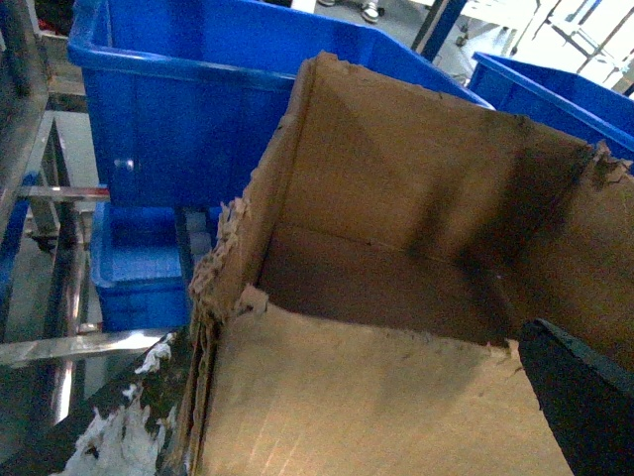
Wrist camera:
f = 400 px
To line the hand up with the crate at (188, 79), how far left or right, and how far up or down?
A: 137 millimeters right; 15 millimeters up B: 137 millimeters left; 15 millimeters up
B

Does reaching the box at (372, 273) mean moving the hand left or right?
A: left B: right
B

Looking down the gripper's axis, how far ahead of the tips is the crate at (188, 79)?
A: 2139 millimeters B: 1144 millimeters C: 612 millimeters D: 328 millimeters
D

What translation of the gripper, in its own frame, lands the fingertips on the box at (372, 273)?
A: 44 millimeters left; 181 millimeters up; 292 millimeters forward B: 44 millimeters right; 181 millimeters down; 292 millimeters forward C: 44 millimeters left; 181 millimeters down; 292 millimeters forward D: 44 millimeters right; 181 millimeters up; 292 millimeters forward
B

